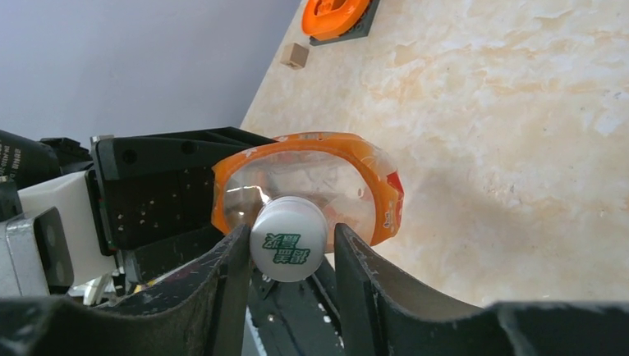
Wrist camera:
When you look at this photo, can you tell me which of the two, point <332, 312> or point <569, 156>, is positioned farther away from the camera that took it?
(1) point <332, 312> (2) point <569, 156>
1
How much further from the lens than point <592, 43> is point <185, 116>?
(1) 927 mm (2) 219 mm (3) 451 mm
3
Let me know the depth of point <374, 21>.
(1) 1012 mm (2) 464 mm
2
